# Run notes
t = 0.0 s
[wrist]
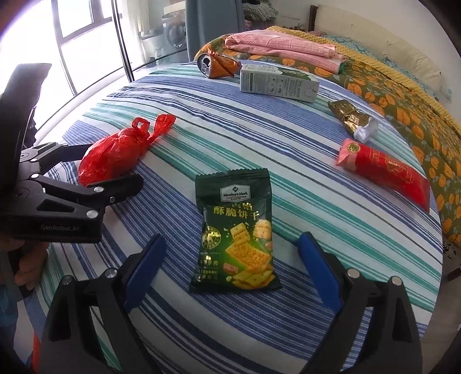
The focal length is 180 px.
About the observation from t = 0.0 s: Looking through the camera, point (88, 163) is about twelve centimetres away.
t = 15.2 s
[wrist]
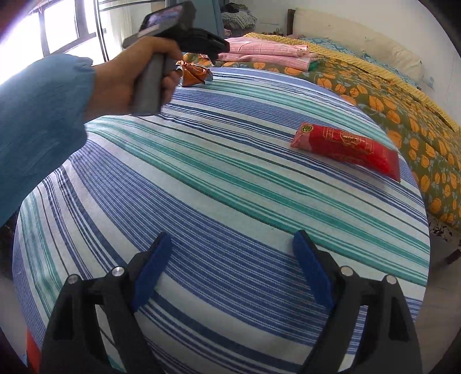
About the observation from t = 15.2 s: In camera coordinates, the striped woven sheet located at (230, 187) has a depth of fifteen centimetres.
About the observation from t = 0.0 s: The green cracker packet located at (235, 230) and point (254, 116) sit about fifteen centimetres from each other.
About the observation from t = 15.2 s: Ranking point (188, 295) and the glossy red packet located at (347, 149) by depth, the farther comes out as the glossy red packet located at (347, 149).
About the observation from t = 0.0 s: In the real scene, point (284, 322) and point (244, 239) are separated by six centimetres, point to point.
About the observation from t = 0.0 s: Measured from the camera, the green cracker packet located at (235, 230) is ten centimetres away.
